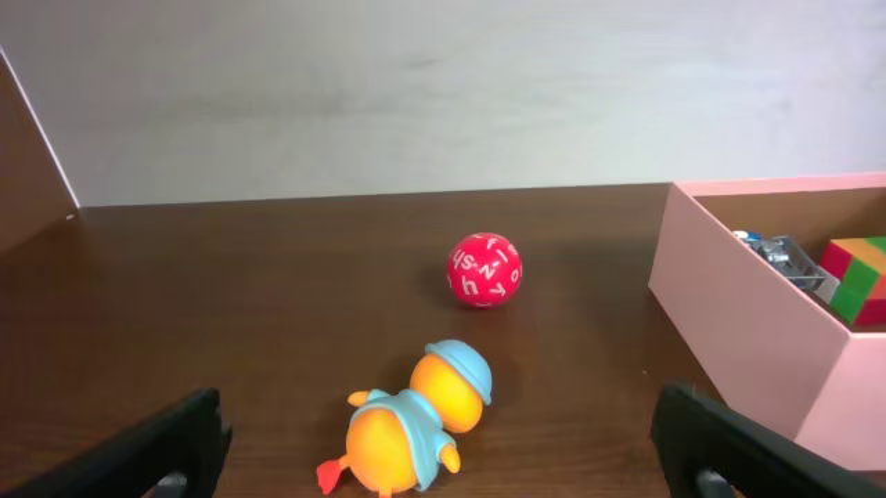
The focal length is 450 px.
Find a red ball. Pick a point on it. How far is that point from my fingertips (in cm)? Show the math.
Where the fingertips would meet: at (439, 409), depth ~ 9.5 cm
Red ball: at (485, 269), depth ~ 36.9 cm
Ahead = object depth - fingertip depth = 36.9 - 9.5 = 27.4 cm
Right of the fingertips ~ 3.4 cm
Down from the fingertips ~ -1.8 cm
Straight-line distance = sqrt(ahead**2 + right**2 + down**2) = sqrt(27.4**2 + 3.4**2 + (-1.8)**2) = 27.7 cm
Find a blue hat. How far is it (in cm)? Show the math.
Position in the image: (460, 354)
Edges: (439, 342), (491, 386)
Apparent size = sqrt((491 - 439)**2 + (386 - 342)**2) = 68 px
Actual size ~ 4.3 cm
Depth = focal length * actual size / apparent size = 450 * 4.3 / 68 = 28.5 cm
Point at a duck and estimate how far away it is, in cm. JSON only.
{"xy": [398, 441], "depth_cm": 23.8}
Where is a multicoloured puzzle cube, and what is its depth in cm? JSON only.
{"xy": [850, 291], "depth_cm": 34.9}
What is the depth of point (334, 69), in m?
0.57
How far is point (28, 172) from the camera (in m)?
0.59
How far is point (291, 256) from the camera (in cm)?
50.6
